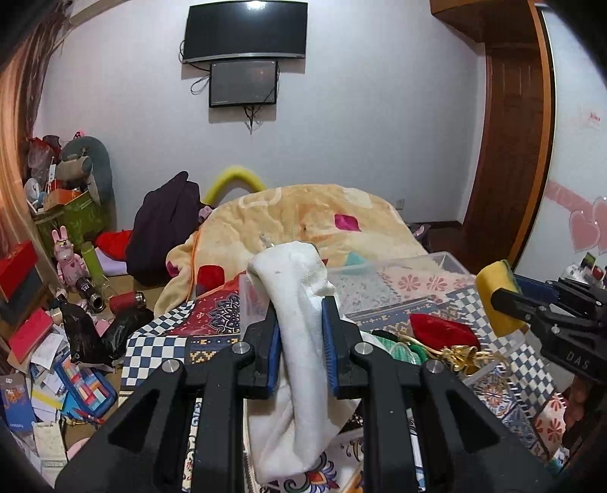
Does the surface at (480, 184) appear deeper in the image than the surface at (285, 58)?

Yes

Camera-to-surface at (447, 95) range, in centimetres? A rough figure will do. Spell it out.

One hundred thirty-eight centimetres

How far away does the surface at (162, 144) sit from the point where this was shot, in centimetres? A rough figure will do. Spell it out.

One hundred sixteen centimetres

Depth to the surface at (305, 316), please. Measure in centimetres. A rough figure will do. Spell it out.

Ten centimetres

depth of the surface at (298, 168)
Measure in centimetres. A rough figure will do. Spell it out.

One hundred forty-eight centimetres

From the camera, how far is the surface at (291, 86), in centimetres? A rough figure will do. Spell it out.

One hundred nineteen centimetres

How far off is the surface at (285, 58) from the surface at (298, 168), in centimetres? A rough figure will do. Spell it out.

Seventy-four centimetres

